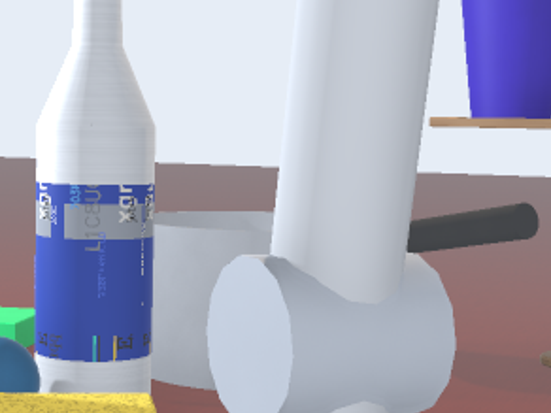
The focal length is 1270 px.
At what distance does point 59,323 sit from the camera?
78.0cm

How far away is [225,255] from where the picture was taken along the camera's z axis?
887 millimetres

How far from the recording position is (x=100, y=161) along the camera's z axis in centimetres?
77.0

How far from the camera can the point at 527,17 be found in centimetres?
101.1

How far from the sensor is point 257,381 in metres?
0.392
